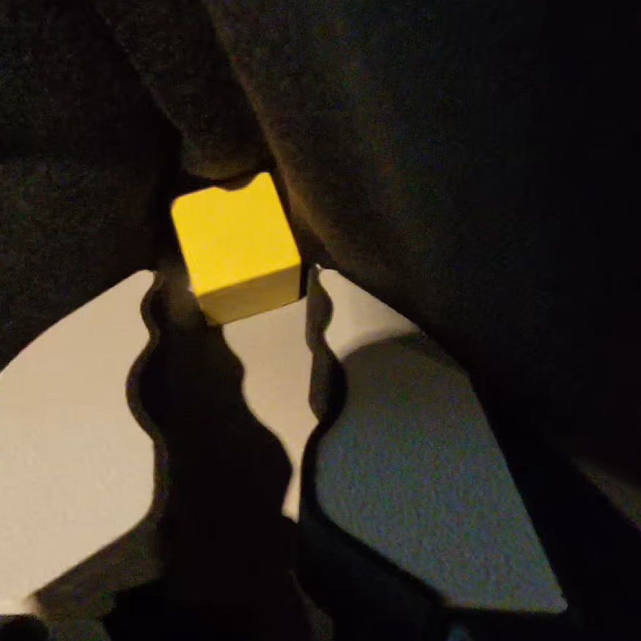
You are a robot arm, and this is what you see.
The small yellow cube near <234, 248> is farther from the camera than the point at <362, 508> by 0.047 m.
The point at <207, 531> sits 0.138 m from the camera.
From the lens, the point at <603, 188> is about 0.058 m away.
In the real scene, the small yellow cube near <234, 248> and the point at <207, 531> are separated by 0.070 m, point to point.
The estimated depth of the point at <346, 235> from the camera is 0.099 m.
The distance between the lens and the point at <450, 313> is 0.092 m.
